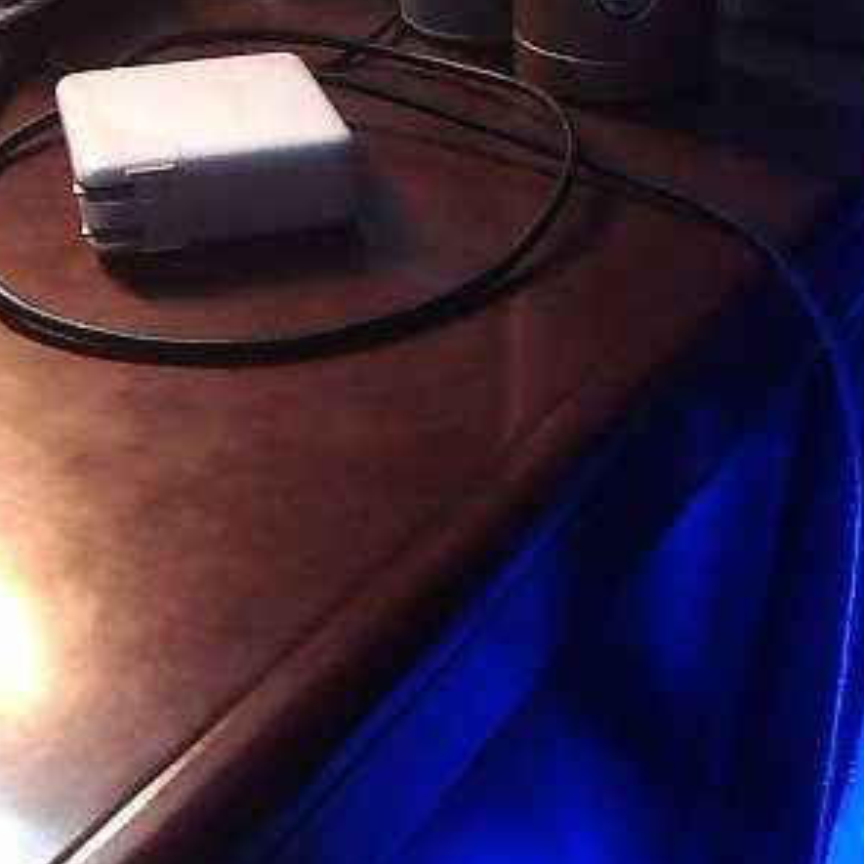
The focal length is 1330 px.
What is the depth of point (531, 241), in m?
0.383
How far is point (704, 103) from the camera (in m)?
0.481
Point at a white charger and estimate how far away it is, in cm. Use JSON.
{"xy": [188, 150], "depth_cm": 37.6}
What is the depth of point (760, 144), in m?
0.454
